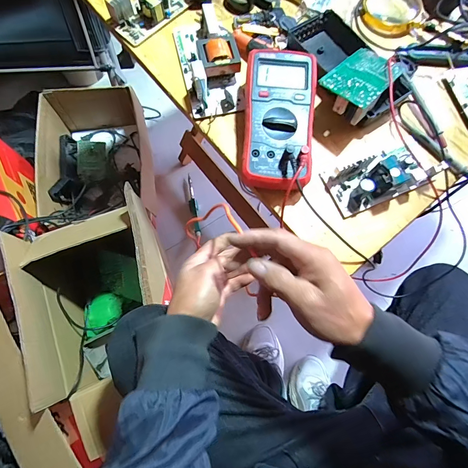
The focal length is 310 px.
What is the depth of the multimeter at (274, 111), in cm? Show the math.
Edges: (284, 50), (272, 189)
Real size ≈ 17.9 cm
Size in pixels = √((284 − 272)² + (189 − 50)²) = 140 px
Depth = focal length × real size / size in pixels = 310 × 17.9 / 140 = 39.6 cm
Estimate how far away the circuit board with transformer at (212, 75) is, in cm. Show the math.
Edges: (202, 4), (228, 113)
Real size ≈ 16.0 cm
Size in pixels = √((228 − 202)² + (113 − 4)²) = 112 px
Depth = focal length × real size / size in pixels = 310 × 16.0 / 112 = 44.3 cm
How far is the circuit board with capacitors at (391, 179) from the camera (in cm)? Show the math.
Edges: (337, 209), (444, 162)
Real size ≈ 15.0 cm
Size in pixels = √((444 − 337)² + (209 − 162)²) = 117 px
Depth = focal length × real size / size in pixels = 310 × 15.0 / 117 = 39.7 cm
